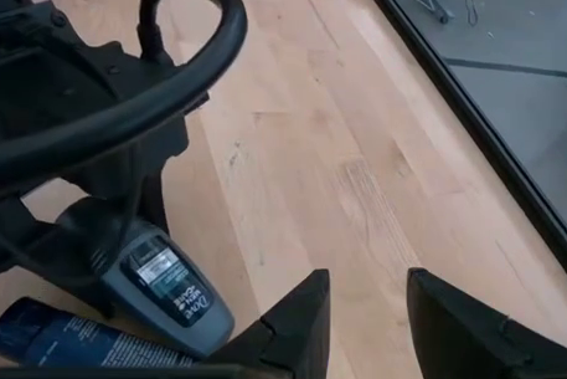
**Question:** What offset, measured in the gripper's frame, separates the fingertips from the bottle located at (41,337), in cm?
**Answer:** 14.9 to the left / 6.6 down / 6.3 forward

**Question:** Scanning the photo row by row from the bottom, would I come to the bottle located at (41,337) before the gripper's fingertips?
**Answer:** yes

